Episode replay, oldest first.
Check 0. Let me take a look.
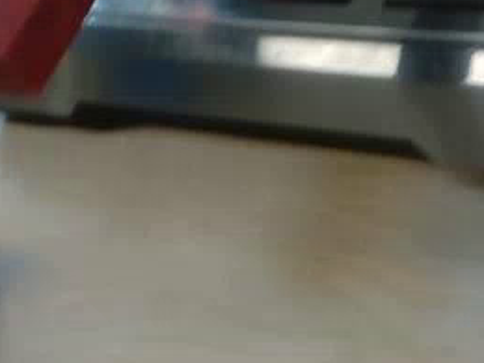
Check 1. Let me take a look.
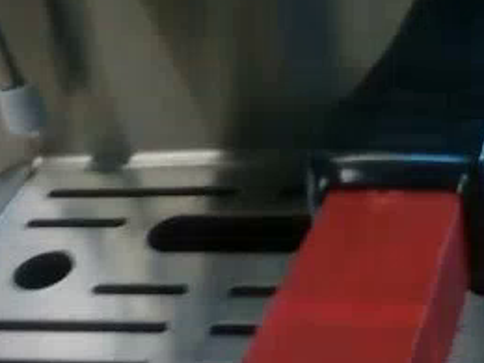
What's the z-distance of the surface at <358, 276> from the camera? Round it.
5 inches
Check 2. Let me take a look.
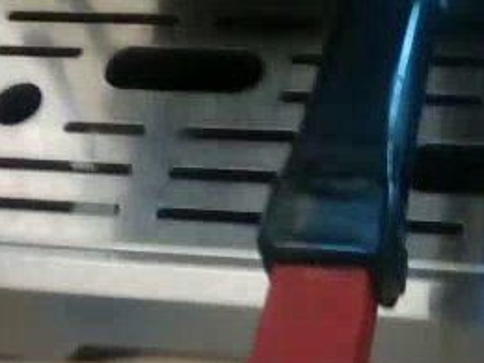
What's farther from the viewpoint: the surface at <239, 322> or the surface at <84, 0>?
The surface at <84, 0>
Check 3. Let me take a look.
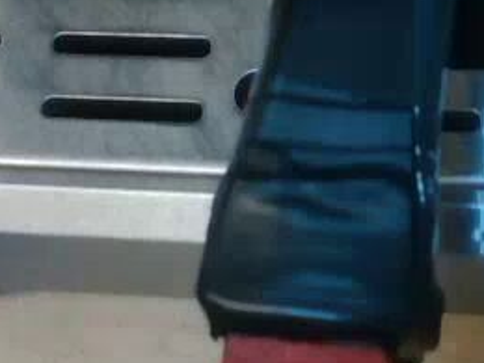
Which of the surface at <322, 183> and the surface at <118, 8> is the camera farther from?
The surface at <118, 8>
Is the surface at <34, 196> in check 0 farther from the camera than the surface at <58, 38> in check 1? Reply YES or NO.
YES
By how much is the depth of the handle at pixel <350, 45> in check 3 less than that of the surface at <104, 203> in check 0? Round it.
13 inches
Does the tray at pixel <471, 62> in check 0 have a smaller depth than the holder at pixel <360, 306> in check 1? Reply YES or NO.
NO
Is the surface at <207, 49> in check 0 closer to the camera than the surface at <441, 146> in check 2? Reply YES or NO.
NO
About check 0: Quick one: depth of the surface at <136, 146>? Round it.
19 inches
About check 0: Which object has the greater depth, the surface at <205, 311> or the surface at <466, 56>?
The surface at <205, 311>
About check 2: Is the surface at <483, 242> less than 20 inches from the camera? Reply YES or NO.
YES
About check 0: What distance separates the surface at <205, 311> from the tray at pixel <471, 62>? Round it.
5 inches
